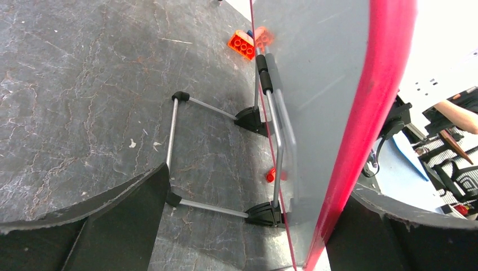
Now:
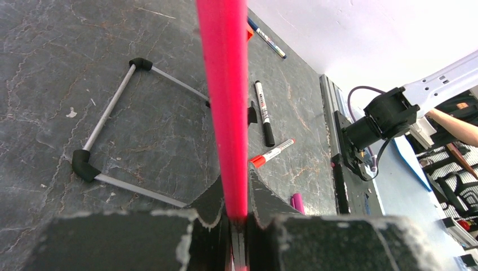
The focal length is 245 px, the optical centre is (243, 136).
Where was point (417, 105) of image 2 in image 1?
[409, 103]
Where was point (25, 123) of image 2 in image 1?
[103, 157]
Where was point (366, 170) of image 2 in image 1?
[369, 167]
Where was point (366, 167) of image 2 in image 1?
[368, 164]
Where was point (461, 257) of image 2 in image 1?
hidden
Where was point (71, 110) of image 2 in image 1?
[132, 141]
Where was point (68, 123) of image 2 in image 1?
[132, 153]
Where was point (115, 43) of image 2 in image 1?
[151, 75]
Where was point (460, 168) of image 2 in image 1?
[455, 154]
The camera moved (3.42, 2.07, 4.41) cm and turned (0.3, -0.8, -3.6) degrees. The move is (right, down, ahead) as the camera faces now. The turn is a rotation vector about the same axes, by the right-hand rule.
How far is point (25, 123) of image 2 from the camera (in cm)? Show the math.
Match in image 1: (103, 157)
Lens distortion: small
Corrected for the turn = (103, 157) rotated by (-0.3, 0.8, 3.6) degrees = (106, 149)
Shift in x = 106 - 25 = 81 px
Pixels from centre = 106 - 243 = -137 px
Depth = (focal length * move right - pixels from centre * move ahead) / shift = (245 * 3.42 - (-137) * 4.41) / 81 = (837.9 - (-604.17)) / 81 = 1442.07 / 81 = 17.8 cm
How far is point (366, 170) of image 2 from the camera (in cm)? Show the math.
Match in image 1: (369, 167)
Lens distortion: small
Corrected for the turn = (369, 167) rotated by (-0.3, 0.8, 3.6) degrees = (371, 177)
Shift in y = 177 - 170 = 7 px, too small to triangulate
Depth by eye ~ 55.6 cm
